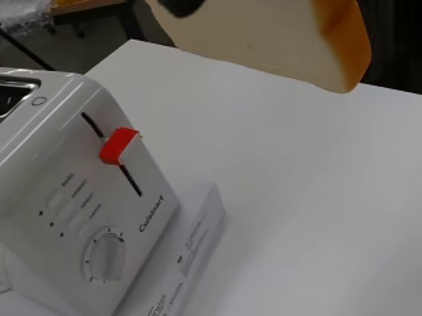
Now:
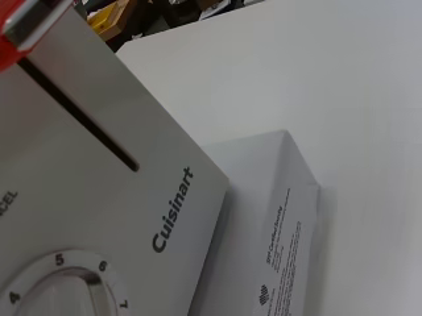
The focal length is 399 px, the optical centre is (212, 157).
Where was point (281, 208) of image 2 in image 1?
[199, 223]
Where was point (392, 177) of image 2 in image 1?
[260, 217]
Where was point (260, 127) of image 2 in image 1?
[208, 161]
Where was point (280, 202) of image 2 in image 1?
[199, 219]
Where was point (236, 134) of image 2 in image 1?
[193, 160]
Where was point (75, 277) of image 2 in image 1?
[114, 237]
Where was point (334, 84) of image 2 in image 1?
[256, 150]
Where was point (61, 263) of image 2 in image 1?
[109, 231]
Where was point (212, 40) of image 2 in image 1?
[198, 75]
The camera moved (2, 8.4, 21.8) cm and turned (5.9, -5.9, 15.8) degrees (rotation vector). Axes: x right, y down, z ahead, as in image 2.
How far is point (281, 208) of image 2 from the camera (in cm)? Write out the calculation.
Match in image 1: (199, 223)
Lens distortion: small
With the camera's turn undone = (199, 223) rotated by (-5.9, 5.9, -15.8) degrees = (265, 261)
Shift in y = 261 - 208 = 53 px
Pixels from centre = 261 - 157 = 104 px
Depth = (focal length · move down - pixels from centre · move ahead) / shift = (399 · 8.4 - 104 · 21.8) / 53 = (3351.6 - 2267.2) / 53 = 1084.4 / 53 = 20.5 cm
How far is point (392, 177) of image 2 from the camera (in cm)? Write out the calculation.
Match in image 1: (260, 217)
Lens distortion: small
With the camera's turn undone = (260, 217) rotated by (-5.9, 5.9, -15.8) degrees = (324, 239)
Shift in x = 324 - 392 = -68 px
Pixels from centre = 324 - 212 = 112 px
Depth = (focal length · move right - pixels from centre · move ahead) / shift = (399 · 2 - 112 · 21.8) / (-68) = (798 - 2441.6) / (-68) = -1643.6 / (-68) = 24.2 cm
